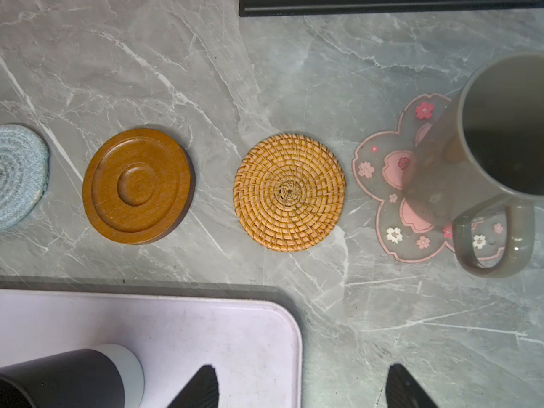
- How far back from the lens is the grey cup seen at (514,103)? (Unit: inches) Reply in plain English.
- About 7.3 in.
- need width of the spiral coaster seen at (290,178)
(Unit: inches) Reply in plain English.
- 4.1 in or so.
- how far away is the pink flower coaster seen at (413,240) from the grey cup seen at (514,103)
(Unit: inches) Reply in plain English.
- Close to 4.8 in.
